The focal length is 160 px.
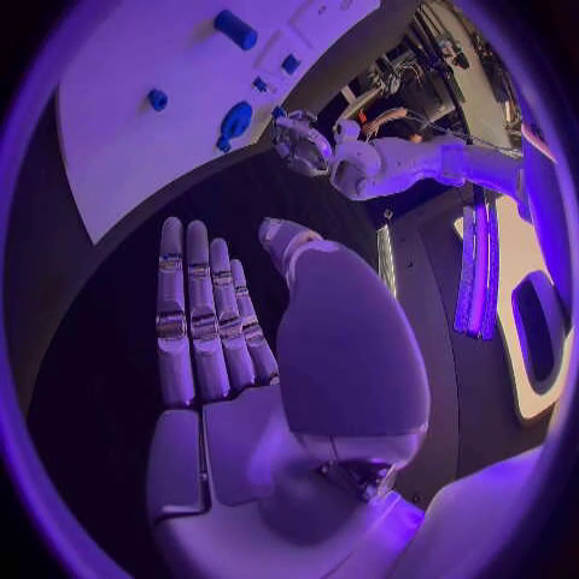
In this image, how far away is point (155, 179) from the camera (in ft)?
0.518

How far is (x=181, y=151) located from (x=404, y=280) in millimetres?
2079

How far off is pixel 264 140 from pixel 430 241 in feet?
6.957

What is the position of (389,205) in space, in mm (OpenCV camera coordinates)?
(1574, -1017, 2051)

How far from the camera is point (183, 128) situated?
13.7 cm

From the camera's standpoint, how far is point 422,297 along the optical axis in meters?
1.323

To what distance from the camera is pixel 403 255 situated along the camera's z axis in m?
1.732

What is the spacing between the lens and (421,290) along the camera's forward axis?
1.361 m

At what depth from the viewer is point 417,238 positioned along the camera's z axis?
5.391ft

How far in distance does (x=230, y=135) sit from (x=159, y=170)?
0.416ft

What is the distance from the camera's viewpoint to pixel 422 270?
1.436m

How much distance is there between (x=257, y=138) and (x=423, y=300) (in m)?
1.804

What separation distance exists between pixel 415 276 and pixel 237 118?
2005mm

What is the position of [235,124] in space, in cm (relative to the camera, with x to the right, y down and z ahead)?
(-8.0, -21.4, 20.6)

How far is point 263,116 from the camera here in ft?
0.892

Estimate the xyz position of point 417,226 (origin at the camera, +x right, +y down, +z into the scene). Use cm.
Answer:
(179.9, -68.5, 170.8)

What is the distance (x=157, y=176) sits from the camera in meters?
0.159
